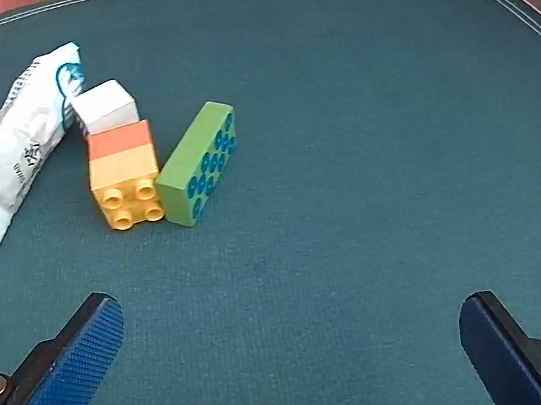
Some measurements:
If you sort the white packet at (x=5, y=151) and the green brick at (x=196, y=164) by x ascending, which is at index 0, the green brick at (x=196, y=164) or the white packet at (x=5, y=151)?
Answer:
the white packet
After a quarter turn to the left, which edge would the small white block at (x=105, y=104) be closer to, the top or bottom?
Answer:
bottom
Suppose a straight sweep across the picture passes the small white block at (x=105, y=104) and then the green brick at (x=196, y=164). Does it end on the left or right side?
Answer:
right
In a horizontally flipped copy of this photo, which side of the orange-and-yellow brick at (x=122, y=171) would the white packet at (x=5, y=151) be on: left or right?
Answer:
right
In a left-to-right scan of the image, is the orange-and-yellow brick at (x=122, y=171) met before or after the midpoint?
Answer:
before
